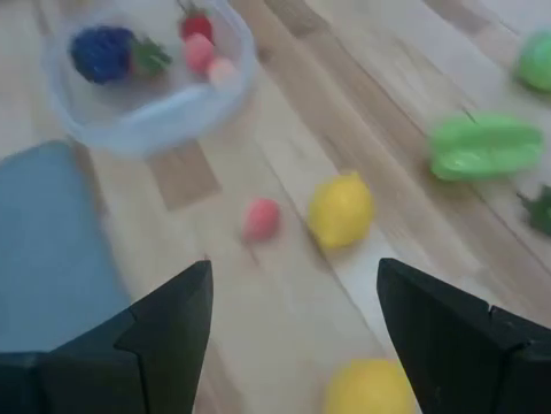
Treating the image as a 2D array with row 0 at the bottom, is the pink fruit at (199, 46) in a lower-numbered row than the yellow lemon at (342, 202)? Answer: no
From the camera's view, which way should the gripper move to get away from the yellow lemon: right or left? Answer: left
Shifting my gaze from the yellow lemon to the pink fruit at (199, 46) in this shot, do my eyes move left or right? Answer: left
